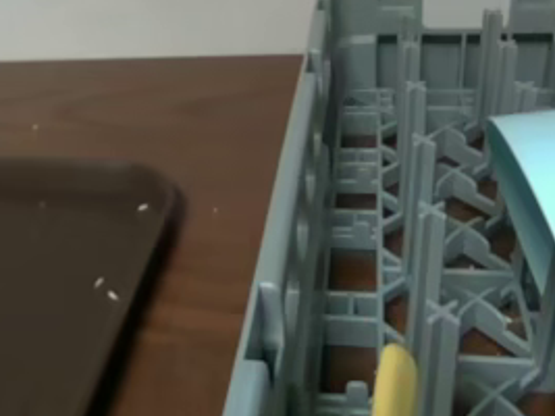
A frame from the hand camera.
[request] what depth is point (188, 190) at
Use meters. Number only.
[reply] 0.431
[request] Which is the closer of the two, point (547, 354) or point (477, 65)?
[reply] point (547, 354)
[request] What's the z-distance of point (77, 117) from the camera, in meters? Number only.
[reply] 0.519
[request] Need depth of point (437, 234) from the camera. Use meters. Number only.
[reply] 0.255
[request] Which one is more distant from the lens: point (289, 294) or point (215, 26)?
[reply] point (215, 26)
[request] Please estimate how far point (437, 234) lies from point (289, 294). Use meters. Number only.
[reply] 0.059
